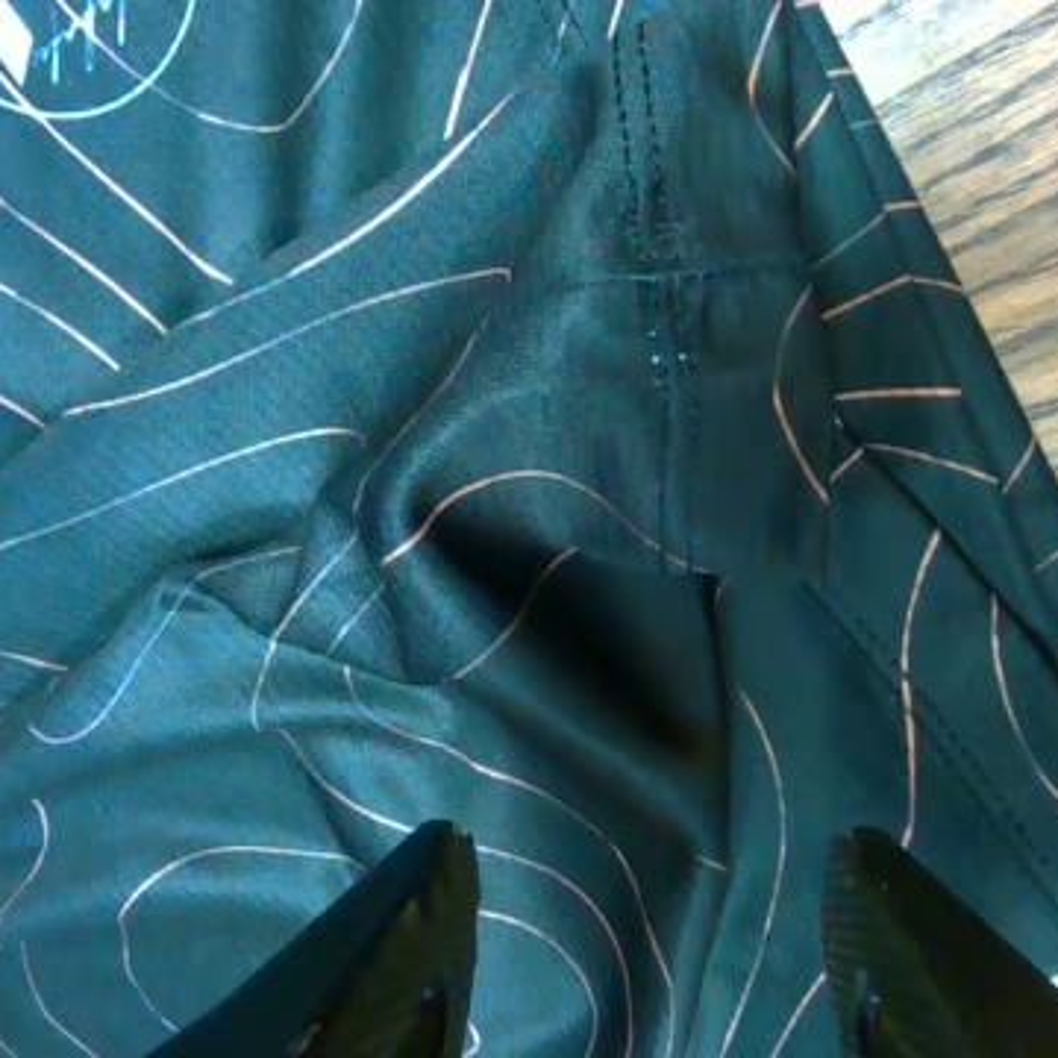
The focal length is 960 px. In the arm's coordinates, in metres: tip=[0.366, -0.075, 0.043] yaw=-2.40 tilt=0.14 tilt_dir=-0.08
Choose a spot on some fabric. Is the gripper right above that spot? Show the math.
Fabric: pixel (377, 454)
Where the gripper would land: (677, 670)
Offset right in the picture: about -0.042 m
Offset up in the picture: about 0.030 m
Picture right, in the arm's axes = (cos(yaw), sin(yaw)) = (cos(-2.40), sin(-2.40)) = (-0.737, -0.675)
Picture up, in the arm's axes = (-sin(yaw), cos(yaw)) = (0.675, -0.737)
Move = offset right * picture right + offset up * picture up = -0.042 * (-0.737, -0.675) + 0.030 * (0.675, -0.737) = (0.051, 0.006) m
New position = tip + move = (0.366, -0.075) + (0.051, 0.006) = (0.417, -0.069) m
Length of the move = sqrt(0.051^2 + 0.006^2) = 0.051 m
Lined up (within 0.02 m)? 0.051 >= 0.02, so no
